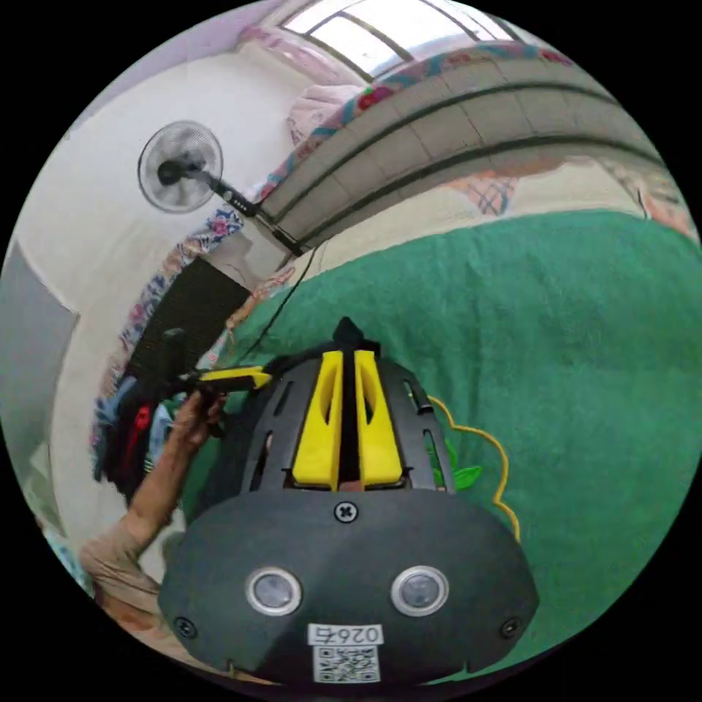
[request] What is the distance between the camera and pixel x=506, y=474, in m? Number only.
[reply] 0.143
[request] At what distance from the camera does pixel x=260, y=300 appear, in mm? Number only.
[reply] 907
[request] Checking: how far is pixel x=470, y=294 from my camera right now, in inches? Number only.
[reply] 9.7
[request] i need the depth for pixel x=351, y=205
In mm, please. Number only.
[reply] 1132
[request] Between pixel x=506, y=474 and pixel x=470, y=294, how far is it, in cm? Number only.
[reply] 22.4
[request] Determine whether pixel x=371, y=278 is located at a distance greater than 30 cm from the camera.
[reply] Yes.
